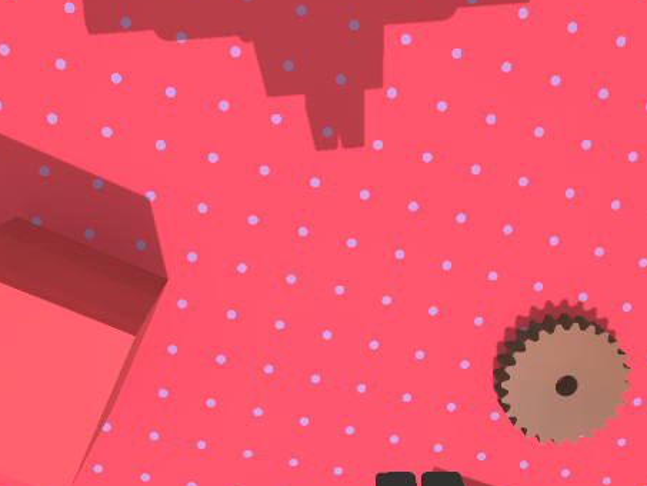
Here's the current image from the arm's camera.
Question: Looking at this photo, what's the depth of the point at (x=507, y=279) (centimeters)? A rough figure will do. Answer in JSON.
Answer: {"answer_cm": 23}

Question: Could you tell me how far apart the point at (x=132, y=310) and the point at (x=263, y=193) really are (centimeters)? A rough figure will do. Answer in JSON.
Answer: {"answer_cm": 6}

Question: how far is the gear at (x=570, y=396) from the cube at (x=20, y=353) in real life
Use centimeters. A rough figure will do. Answer in JSON.
Answer: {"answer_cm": 17}

Question: The gear at (x=570, y=396): more than 10 centimeters from the lens or not? Answer in JSON.
Answer: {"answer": true}

